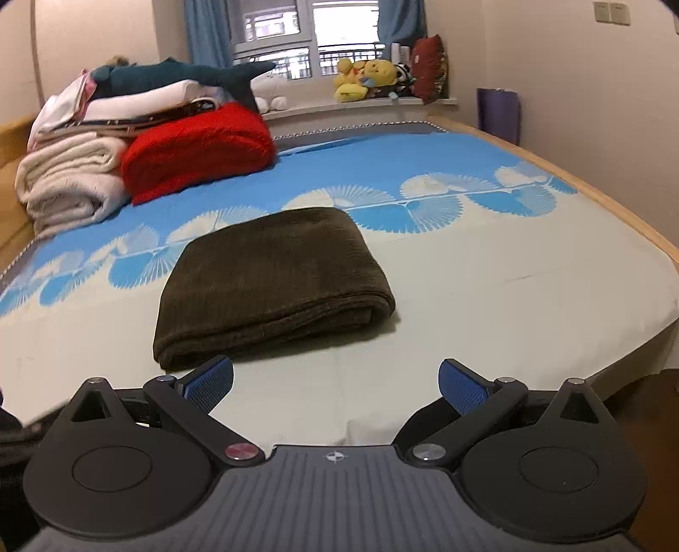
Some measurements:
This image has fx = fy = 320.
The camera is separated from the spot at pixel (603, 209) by 58.0 centimetres.
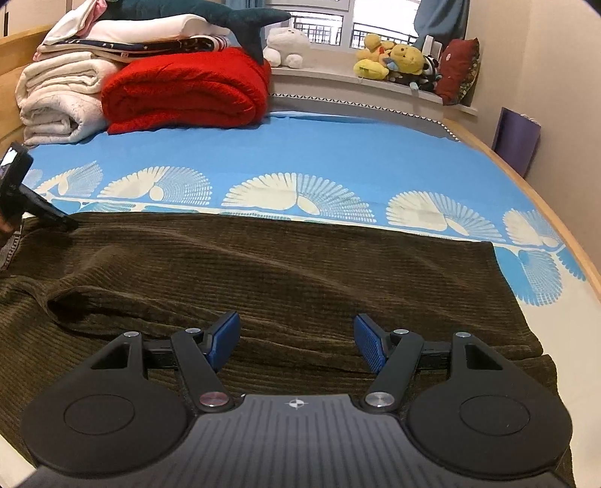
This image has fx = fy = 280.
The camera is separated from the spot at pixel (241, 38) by 76.1 centimetres.
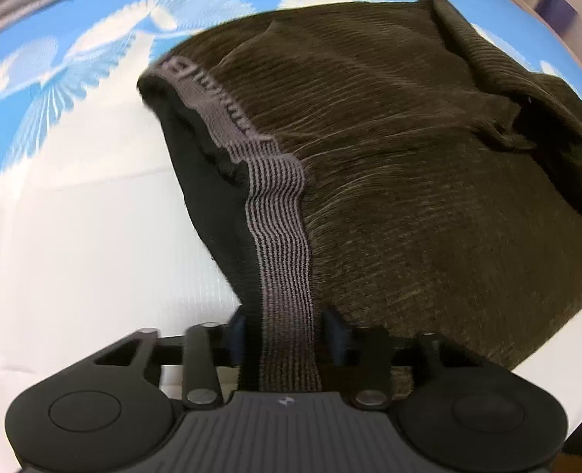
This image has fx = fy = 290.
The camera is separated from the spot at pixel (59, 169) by 17.1 centimetres.
